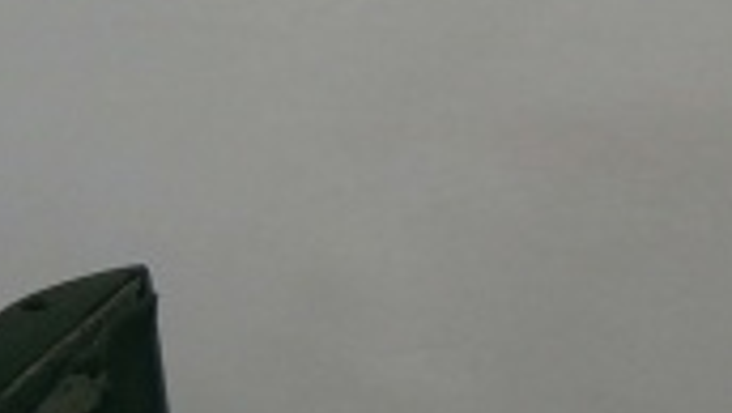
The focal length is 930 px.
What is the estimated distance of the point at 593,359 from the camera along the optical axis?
14.9 cm

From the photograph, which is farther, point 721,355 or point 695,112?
point 695,112

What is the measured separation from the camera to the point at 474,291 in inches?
6.38

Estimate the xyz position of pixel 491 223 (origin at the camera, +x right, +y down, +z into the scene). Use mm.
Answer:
(24, 3, 170)

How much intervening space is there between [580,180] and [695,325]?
3.7 centimetres

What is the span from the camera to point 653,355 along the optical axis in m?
0.147

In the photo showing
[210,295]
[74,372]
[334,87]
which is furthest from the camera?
[334,87]

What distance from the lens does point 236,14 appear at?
222mm

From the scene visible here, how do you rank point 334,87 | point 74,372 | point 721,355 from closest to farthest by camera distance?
point 74,372 < point 721,355 < point 334,87

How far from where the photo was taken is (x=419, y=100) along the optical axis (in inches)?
7.60

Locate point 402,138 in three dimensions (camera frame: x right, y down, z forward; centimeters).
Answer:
(0.8, -1.4, 18.8)

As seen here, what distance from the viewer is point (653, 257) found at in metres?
0.158

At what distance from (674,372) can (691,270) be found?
0.067ft

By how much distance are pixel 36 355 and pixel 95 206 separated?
0.400ft

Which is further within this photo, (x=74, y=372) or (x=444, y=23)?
(x=444, y=23)

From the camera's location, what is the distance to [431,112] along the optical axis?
19.0 cm

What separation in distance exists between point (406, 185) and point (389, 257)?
1.7 cm

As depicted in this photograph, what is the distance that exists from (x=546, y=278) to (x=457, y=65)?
58mm

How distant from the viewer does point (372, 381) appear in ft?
0.513

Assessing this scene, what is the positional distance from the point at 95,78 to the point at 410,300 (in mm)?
96

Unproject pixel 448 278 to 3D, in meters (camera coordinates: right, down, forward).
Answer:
(0.015, 0.013, 0.165)

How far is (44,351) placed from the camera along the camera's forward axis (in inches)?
3.03

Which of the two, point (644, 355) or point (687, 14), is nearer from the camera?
point (644, 355)
